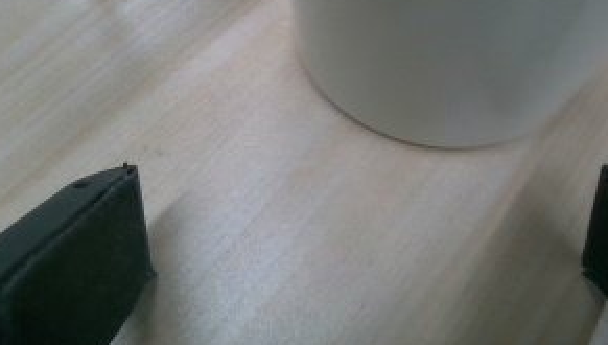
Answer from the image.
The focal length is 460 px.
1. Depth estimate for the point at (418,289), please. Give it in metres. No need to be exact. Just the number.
0.10
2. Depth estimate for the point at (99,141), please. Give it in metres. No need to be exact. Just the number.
0.11
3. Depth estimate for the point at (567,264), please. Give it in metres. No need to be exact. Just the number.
0.10
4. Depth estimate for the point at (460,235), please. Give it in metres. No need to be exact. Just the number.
0.10
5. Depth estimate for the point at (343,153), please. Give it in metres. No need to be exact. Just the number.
0.11
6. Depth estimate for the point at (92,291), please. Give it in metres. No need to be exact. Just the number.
0.07
